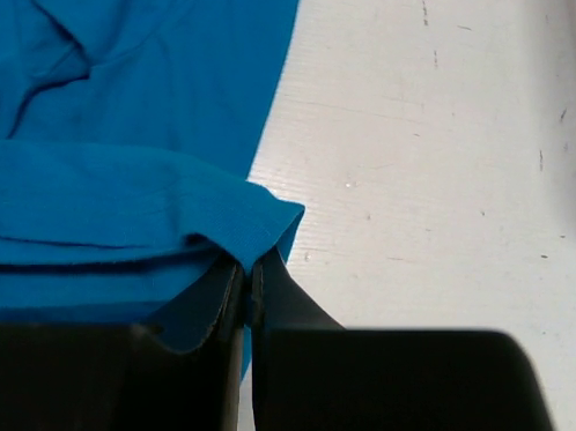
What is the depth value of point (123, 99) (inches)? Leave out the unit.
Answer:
9.7
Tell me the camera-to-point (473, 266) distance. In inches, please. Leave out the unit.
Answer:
11.7
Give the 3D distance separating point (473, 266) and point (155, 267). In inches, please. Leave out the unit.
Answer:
8.2
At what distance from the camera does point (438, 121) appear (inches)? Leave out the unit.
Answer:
12.3
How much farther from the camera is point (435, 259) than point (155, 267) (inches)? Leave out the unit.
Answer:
4.4
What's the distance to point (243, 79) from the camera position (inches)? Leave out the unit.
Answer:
10.8
